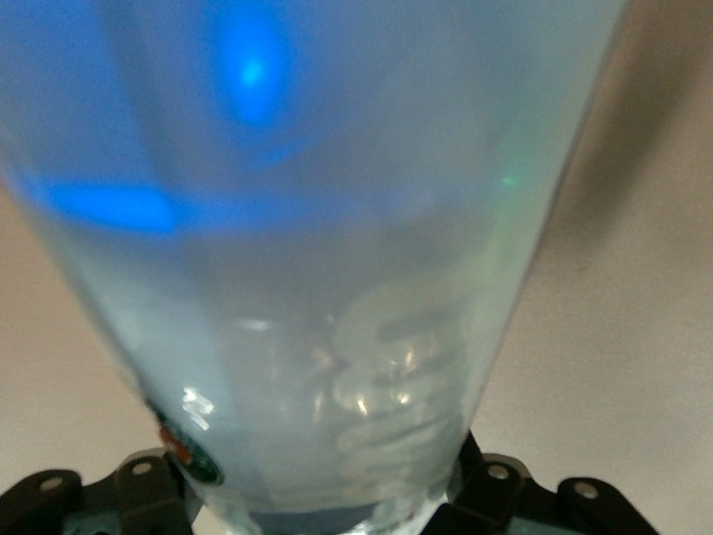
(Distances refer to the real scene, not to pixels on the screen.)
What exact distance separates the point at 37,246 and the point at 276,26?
0.379 feet

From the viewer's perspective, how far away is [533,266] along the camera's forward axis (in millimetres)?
142

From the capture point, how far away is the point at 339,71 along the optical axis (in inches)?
3.95

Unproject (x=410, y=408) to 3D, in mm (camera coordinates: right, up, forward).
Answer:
(19, -50, 159)

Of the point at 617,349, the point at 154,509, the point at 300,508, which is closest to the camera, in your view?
the point at 154,509

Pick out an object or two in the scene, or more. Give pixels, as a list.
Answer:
- clear tube [323, 279]

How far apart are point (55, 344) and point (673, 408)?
0.908ft

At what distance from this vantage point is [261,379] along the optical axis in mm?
146

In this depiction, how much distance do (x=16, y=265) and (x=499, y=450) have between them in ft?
0.768

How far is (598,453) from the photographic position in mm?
227

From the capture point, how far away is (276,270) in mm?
135

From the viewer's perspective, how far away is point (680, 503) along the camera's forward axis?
26.6cm

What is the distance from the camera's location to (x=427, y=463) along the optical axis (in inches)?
5.91

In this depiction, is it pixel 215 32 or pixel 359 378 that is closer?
pixel 215 32

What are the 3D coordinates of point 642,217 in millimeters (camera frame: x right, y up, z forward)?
(84, 16, 127)

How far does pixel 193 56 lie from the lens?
99mm

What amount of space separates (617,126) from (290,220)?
3.55 inches

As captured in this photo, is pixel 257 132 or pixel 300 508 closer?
pixel 257 132
